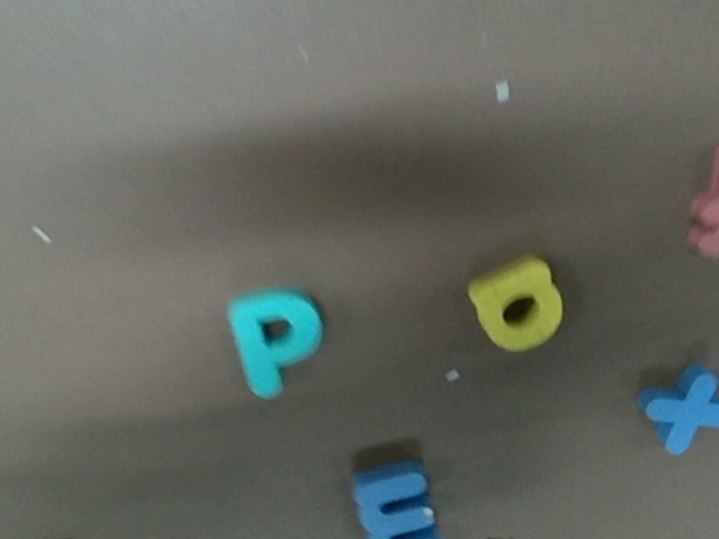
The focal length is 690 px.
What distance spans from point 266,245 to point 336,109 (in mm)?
43

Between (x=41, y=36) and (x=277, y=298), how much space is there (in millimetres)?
93

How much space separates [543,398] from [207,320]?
11.0cm

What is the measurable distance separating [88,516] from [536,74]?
0.642 feet

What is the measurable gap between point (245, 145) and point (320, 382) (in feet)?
0.250

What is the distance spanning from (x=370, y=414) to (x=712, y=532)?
0.445ft

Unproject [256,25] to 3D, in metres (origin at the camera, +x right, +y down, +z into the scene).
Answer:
(-0.027, -0.064, 0.182)

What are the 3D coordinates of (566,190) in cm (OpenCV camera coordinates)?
(6.0, -2.3, 20.4)

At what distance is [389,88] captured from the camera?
0.624 ft

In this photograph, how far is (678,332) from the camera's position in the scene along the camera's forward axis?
22.3 centimetres

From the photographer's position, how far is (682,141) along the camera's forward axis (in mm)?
204

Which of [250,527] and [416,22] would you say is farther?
[250,527]

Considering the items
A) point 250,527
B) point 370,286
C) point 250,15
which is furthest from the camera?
point 250,527

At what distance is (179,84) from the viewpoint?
184mm

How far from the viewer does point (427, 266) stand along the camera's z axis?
0.680ft

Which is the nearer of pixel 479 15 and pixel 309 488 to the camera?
pixel 479 15

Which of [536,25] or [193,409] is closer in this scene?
[536,25]

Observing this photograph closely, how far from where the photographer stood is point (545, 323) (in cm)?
21.0

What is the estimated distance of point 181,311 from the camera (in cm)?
20.3

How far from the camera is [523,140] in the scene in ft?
0.651

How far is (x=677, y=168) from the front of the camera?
8.10 inches

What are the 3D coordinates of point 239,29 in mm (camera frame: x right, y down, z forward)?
(-32, -63, 182)

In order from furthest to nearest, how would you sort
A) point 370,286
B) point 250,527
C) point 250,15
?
point 250,527, point 370,286, point 250,15
